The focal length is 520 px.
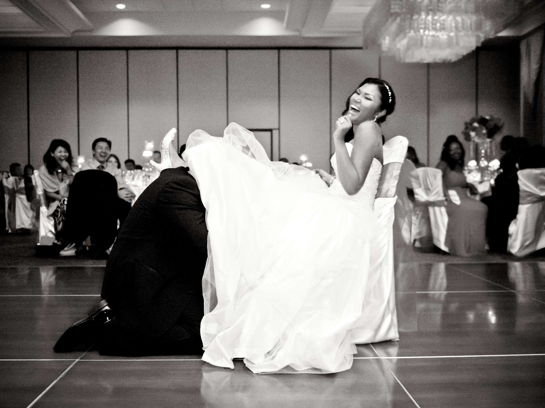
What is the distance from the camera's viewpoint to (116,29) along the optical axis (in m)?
8.83

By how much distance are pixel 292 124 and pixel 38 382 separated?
8804mm

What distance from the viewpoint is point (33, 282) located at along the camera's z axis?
353 centimetres

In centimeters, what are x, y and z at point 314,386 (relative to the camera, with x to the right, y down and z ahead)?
(13, 58, 164)

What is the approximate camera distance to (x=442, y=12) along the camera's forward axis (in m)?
6.32

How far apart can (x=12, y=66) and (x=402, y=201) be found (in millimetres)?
9651

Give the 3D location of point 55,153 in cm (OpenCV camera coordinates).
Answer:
(-229, -53, 543)

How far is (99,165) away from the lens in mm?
5278

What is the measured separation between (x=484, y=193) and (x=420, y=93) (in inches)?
176

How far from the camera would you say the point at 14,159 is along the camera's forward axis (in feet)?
32.3

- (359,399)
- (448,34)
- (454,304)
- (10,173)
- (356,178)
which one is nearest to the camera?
(359,399)

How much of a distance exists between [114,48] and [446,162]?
691 cm

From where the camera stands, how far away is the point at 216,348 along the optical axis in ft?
6.00

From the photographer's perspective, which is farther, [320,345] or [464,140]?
[464,140]

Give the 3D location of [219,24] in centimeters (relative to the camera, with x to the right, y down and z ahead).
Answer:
(-90, -307, 884)

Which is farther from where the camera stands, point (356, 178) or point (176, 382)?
point (356, 178)

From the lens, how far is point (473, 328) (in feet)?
7.82

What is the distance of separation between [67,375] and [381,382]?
1.04 meters

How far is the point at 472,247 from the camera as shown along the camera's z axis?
5209 millimetres

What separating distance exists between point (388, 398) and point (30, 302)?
2.14m

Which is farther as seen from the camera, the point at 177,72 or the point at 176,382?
the point at 177,72

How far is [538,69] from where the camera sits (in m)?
8.76

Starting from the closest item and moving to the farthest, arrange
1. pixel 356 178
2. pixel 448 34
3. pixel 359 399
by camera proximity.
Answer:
pixel 359 399 → pixel 356 178 → pixel 448 34
